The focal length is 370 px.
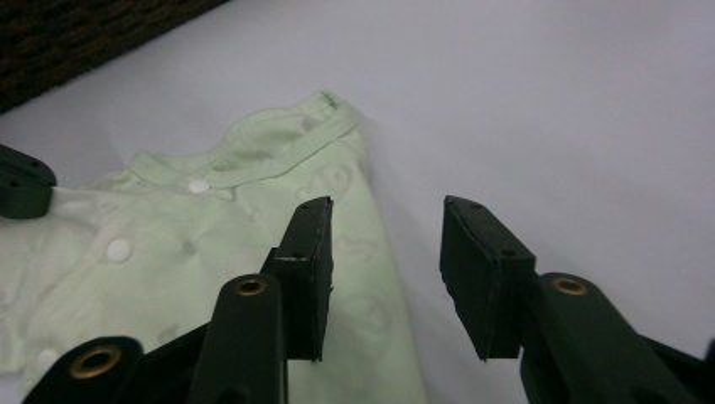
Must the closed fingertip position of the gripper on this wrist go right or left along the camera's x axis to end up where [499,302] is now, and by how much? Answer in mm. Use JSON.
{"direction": "right", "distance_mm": 21}

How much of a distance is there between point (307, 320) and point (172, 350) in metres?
0.03

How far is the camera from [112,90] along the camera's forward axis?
9.35 inches

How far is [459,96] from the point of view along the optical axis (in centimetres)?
20.2

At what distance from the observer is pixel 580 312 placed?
2.47 inches

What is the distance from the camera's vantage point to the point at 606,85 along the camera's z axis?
0.648 ft

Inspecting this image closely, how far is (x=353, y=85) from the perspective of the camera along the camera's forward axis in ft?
0.71

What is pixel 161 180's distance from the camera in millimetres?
182

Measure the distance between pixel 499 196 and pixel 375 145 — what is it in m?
0.07

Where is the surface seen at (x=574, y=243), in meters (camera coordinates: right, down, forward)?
(0.088, 0.017, 0.147)

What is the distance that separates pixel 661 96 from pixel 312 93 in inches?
7.34

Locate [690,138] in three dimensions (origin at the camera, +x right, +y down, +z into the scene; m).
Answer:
(0.158, -0.030, 0.172)

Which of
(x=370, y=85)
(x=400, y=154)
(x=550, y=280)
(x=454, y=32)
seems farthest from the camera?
(x=454, y=32)

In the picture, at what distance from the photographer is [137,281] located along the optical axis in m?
0.14

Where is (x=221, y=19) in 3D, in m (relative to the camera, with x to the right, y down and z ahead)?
(-0.102, -0.138, 0.276)

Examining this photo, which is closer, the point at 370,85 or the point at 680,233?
the point at 680,233

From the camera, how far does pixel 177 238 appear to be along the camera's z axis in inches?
6.32

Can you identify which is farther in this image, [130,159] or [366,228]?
[130,159]

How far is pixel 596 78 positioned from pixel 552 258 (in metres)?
0.12

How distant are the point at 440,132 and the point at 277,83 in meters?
0.11

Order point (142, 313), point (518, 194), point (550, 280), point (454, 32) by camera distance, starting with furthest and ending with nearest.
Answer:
point (454, 32)
point (518, 194)
point (142, 313)
point (550, 280)

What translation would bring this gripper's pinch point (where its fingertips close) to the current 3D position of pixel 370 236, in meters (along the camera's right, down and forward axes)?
(-0.003, 0.008, 0.039)

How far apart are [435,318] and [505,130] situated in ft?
0.34

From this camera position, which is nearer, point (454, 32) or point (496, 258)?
point (496, 258)

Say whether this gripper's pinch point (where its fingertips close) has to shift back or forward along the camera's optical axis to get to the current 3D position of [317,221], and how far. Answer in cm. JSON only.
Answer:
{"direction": "back", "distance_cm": 2.2}

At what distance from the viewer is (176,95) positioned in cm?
22.8

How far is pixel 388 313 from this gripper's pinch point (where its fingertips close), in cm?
3.5
